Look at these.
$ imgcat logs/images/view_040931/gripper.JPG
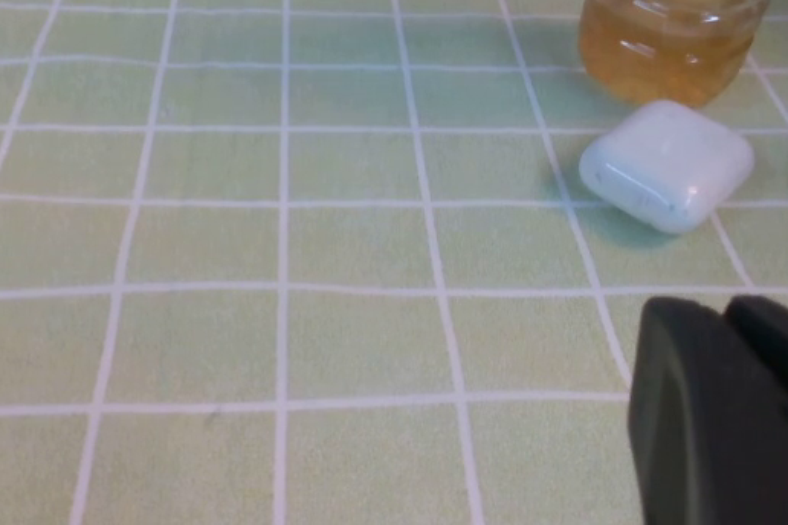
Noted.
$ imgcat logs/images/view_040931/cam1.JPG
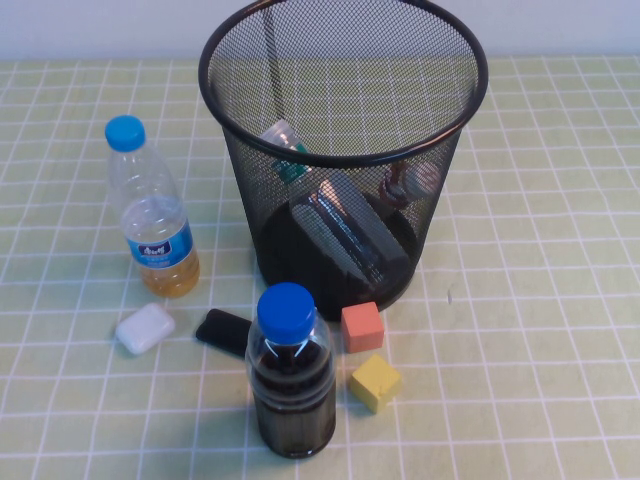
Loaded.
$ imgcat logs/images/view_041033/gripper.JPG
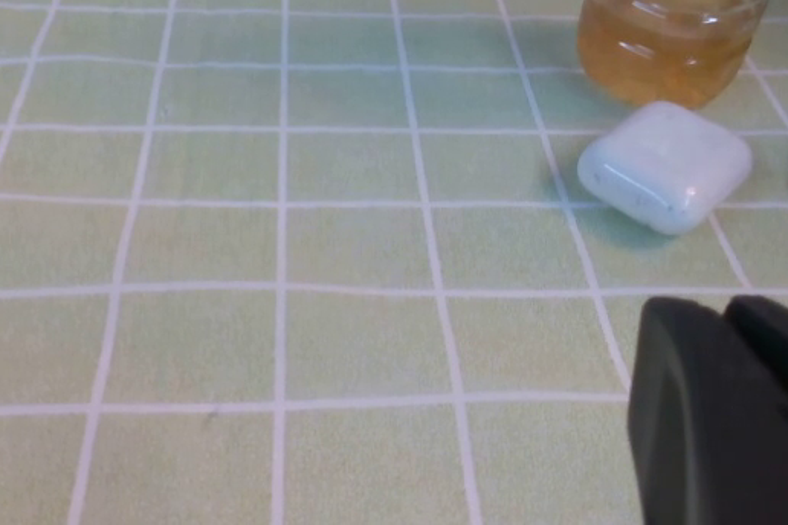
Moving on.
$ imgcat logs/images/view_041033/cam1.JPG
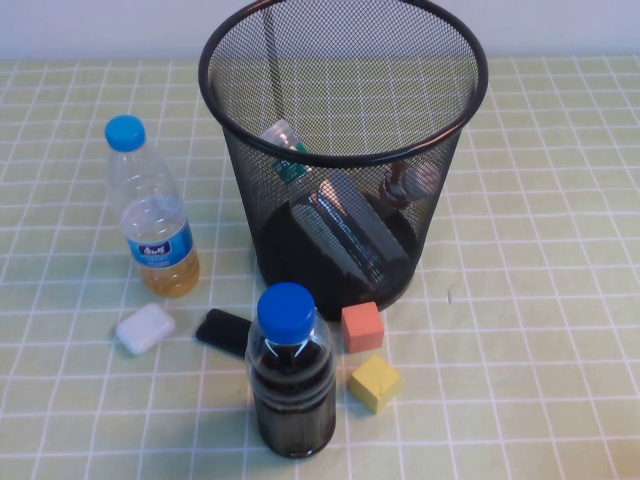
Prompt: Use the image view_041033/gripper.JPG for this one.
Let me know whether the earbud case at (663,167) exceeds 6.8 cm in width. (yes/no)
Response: No.

